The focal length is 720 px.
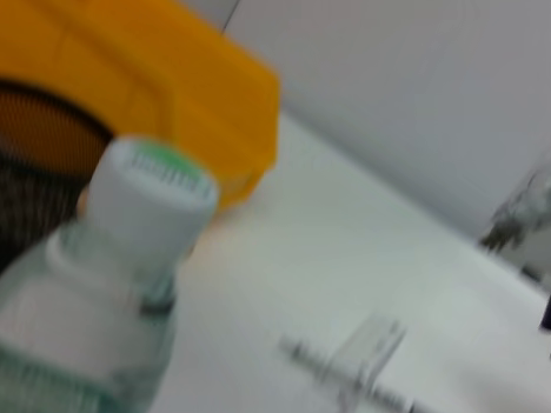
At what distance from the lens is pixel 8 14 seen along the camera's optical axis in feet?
1.550

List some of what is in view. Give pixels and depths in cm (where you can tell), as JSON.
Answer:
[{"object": "pen", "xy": [382, 395], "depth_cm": 45.9}, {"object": "clear ruler", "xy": [365, 351]}]

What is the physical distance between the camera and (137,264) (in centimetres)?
18.9

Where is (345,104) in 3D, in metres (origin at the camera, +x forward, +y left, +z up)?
(0.869, -0.084, 0.123)

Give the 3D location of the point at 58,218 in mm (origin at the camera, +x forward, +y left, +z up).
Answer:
(316, 96, -5)

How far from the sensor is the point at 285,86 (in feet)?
2.919

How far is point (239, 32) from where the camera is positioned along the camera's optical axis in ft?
2.935

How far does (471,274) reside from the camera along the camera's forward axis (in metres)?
0.729

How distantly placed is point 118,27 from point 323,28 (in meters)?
0.339

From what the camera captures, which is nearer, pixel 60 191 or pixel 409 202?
pixel 60 191

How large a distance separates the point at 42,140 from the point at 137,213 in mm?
212

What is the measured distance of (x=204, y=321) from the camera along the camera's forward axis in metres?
0.437

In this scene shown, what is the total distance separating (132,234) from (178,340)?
0.237 meters

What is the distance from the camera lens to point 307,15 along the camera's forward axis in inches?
33.88

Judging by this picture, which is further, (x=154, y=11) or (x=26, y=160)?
(x=154, y=11)

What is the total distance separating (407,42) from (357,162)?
0.148 meters

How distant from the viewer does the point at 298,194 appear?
0.672 m

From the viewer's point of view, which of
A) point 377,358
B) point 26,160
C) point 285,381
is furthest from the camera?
point 377,358
